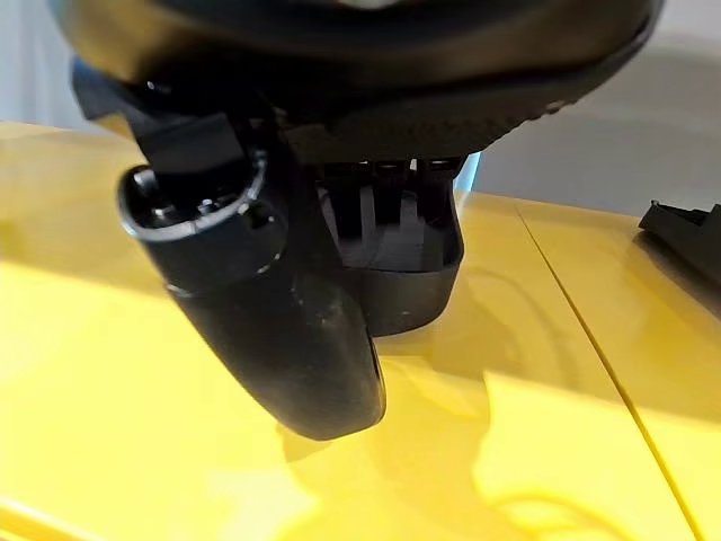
depth from camera for the spot at x=268, y=352
Report lengths in m. Number only.
Answer: 0.064
depth from camera for the spot at x=365, y=413
Report lengths in m. Number only.
Answer: 0.083
depth from camera for the spot at x=441, y=306
Report lengths in m. Number only.
Answer: 0.172
depth from camera for the spot at x=506, y=353
Report lengths in m. Number only.
Answer: 0.174
depth from camera for the spot at x=418, y=415
Report lengths in m. Number only.
Answer: 0.139
